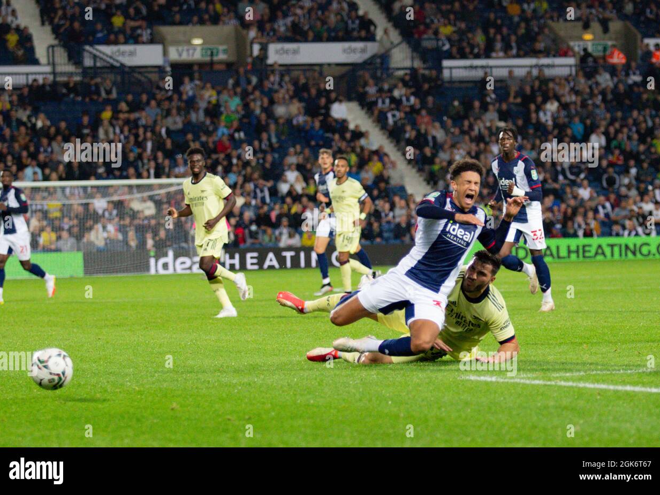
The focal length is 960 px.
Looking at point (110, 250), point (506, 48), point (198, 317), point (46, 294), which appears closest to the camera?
point (198, 317)

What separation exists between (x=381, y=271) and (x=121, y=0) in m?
17.9

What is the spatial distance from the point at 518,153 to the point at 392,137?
69.2 ft

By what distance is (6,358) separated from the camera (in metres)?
9.84

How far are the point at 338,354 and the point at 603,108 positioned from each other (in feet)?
96.7

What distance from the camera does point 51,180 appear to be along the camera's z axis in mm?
29190

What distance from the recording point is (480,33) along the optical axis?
1518 inches

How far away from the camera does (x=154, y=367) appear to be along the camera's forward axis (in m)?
8.96

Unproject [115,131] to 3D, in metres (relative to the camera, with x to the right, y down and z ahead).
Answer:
(-6.93, -3.75, 31.14)

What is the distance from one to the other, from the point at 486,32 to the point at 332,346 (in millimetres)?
30895

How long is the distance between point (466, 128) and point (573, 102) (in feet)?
14.8

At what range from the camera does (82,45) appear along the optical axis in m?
34.4

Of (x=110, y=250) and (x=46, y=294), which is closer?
(x=46, y=294)

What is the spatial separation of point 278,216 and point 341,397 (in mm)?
22528

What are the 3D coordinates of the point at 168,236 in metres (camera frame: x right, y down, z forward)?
(-4.70, -0.31, 28.02)

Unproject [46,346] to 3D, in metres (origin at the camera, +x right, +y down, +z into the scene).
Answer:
(-3.20, 1.12, 10.89)

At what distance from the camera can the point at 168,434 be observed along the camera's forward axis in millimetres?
5887

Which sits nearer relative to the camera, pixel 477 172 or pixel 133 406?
pixel 133 406

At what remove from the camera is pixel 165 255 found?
28.0 meters

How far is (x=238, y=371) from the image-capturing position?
339 inches

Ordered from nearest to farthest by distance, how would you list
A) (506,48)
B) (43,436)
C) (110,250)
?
(43,436)
(110,250)
(506,48)

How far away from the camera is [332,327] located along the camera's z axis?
12344 mm

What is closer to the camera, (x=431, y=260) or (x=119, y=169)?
(x=431, y=260)
